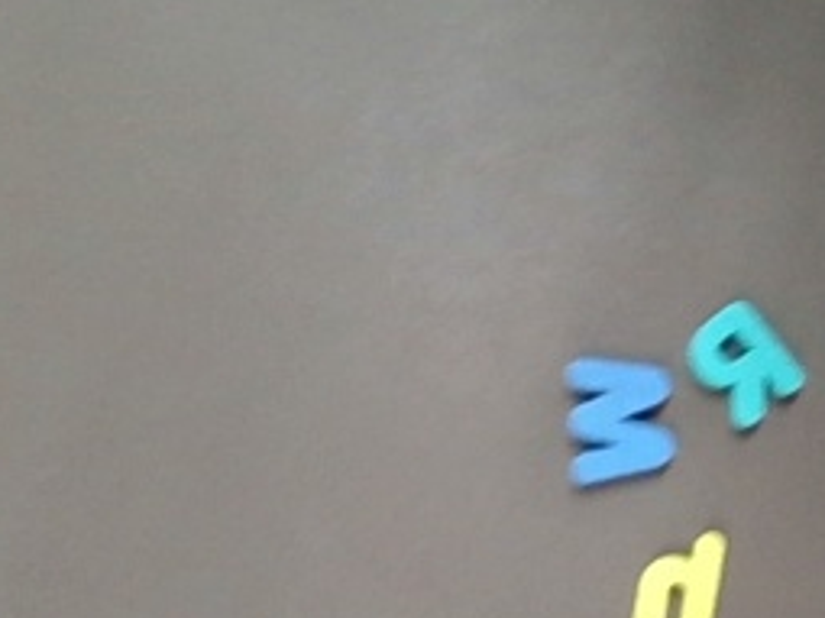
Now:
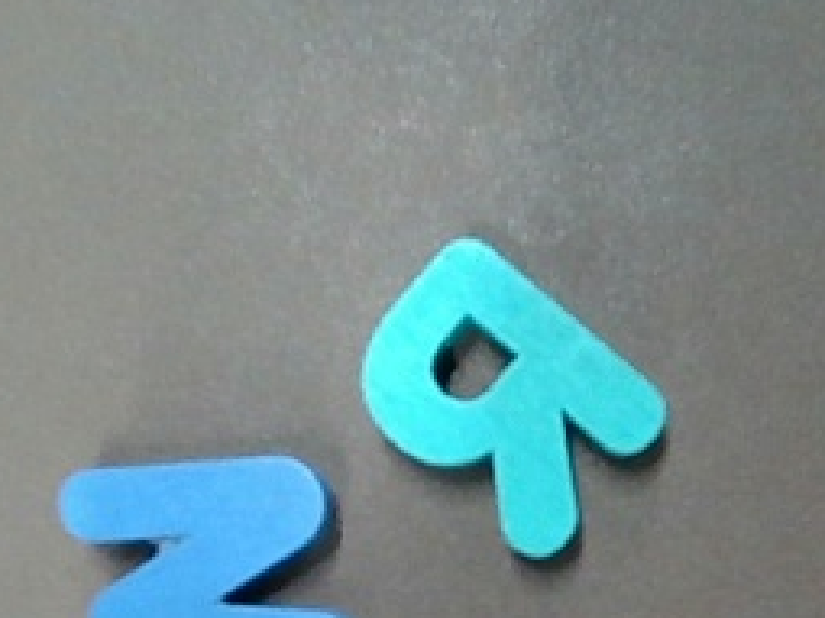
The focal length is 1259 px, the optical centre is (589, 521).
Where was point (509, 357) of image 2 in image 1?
[747, 350]
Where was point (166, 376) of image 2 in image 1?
[613, 329]
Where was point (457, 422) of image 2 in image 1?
[721, 371]
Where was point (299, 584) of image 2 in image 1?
[651, 418]
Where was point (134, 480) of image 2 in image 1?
[601, 365]
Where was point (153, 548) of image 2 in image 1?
[595, 394]
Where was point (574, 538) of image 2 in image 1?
[758, 423]
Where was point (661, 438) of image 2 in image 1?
[798, 391]
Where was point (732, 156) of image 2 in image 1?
out of view
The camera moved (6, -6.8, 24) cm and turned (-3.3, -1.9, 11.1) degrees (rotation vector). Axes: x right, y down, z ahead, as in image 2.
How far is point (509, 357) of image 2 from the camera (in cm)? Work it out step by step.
In image 1: (747, 350)
Lens distortion: small
Corrected for the turn = (747, 350) rotated by (3.3, 1.9, -11.1) degrees = (748, 243)
Disparity in x = 748 - 509 = 239 px
Pixels from centre = 748 - 589 = 159 px
Depth = (focal length * move right - pixels from centre * move ahead) / disparity = (1259 * 6 - 159 * 24) / 239 = (7554 - 3816) / 239 = 3738 / 239 = 15.6 cm
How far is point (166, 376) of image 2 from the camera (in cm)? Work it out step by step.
In image 1: (613, 329)
Lens distortion: small
Corrected for the turn = (613, 329) rotated by (3.3, 1.9, -11.1) degrees = (610, 249)
Disparity in x = 610 - 166 = 444 px
Pixels from centre = 610 - 589 = 21 px
Depth = (focal length * move right - pixels from centre * move ahead) / disparity = (1259 * 6 - 21 * 24) / 444 = (7554 - 504) / 444 = 7050 / 444 = 15.9 cm
